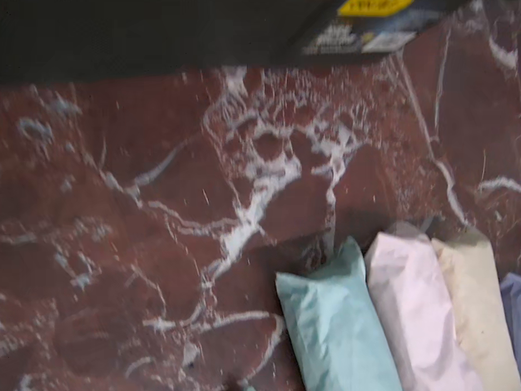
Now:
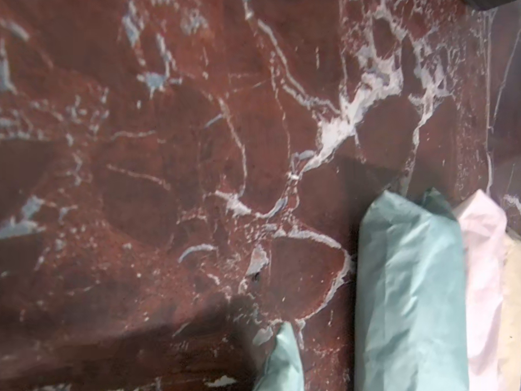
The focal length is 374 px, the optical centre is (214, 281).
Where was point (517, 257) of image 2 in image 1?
[463, 261]
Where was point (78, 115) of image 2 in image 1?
[40, 322]
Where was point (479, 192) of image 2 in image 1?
[381, 235]
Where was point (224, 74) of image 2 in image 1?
[131, 249]
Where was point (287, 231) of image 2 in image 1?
[212, 323]
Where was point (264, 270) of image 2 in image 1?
[197, 358]
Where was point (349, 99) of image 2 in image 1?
[245, 207]
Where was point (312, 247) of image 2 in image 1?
[239, 325]
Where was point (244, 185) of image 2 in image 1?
[165, 309]
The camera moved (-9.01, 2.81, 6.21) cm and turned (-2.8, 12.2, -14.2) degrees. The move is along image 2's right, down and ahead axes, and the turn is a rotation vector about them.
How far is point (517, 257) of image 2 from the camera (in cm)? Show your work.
In image 1: (463, 261)
Lens distortion: small
Corrected for the turn = (463, 261) rotated by (2.8, -12.2, 14.2) degrees = (361, 292)
Shift in x = 361 - 517 = -156 px
Pixels from centre = 361 - 214 = 147 px
Depth = (focal length × move right - pixels from centre × move ahead) / shift = (374 × (-9.01) - 147 × 6.21) / (-156) = (-3369.74 - 912.87) / (-156) = -4282.61 / (-156) = 27.5 cm
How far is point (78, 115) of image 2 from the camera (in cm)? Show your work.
In image 1: (40, 322)
Lens distortion: small, but non-square pixels can throw off triangulation
Depth ≈ 10.8 cm
